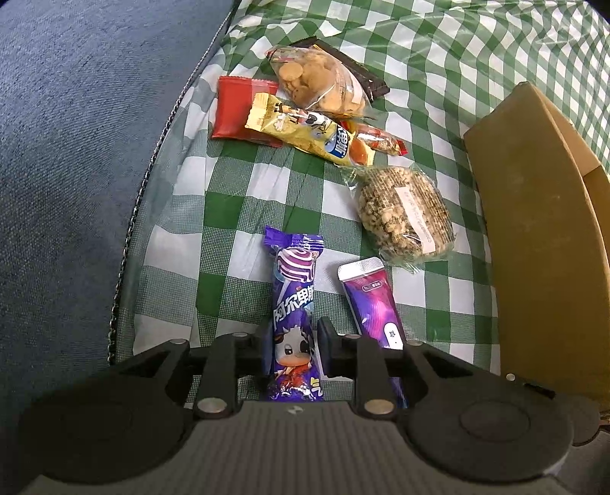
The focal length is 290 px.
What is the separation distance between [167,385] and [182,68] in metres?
0.20

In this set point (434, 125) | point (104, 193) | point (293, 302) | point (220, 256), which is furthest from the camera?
point (434, 125)

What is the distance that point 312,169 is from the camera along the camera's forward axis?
0.720ft

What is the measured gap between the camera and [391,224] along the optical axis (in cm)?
19.1

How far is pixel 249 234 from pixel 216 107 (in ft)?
0.38

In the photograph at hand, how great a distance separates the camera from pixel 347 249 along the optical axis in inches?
8.03

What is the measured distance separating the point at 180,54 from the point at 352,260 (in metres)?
0.19

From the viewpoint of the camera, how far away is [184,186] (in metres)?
0.17

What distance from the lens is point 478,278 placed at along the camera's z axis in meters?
0.23

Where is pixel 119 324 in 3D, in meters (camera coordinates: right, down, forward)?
(-0.086, 0.033, 0.115)

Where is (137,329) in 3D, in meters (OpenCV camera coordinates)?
(-0.081, 0.037, 0.123)

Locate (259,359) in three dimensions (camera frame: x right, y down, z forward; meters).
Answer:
(-0.013, 0.036, 0.094)

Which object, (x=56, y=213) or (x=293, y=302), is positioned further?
(x=293, y=302)

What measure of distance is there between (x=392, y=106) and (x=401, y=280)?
0.667 feet

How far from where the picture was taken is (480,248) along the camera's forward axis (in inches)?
9.82

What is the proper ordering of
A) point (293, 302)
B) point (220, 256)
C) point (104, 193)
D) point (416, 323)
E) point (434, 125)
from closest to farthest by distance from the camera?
point (104, 193) → point (293, 302) → point (220, 256) → point (416, 323) → point (434, 125)

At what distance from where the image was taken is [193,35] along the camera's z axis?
15.1cm

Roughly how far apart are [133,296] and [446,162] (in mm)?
318

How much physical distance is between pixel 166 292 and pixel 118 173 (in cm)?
6.7

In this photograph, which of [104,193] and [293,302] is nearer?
[104,193]

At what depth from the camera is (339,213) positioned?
0.698ft

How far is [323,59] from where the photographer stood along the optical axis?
0.21 m

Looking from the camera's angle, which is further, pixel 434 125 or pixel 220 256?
pixel 434 125
